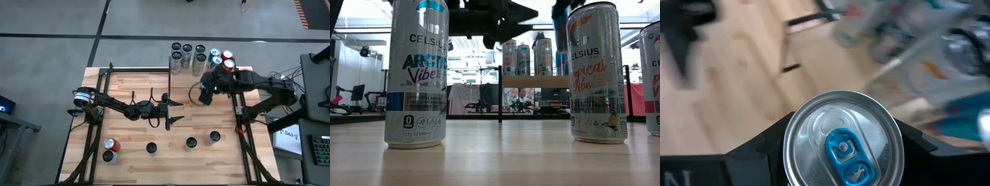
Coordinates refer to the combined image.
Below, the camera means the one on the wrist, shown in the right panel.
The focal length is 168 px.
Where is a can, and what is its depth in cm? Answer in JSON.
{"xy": [843, 139], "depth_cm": 7.4}
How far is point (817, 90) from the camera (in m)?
0.28
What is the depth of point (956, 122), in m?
0.20
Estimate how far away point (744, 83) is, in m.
0.39
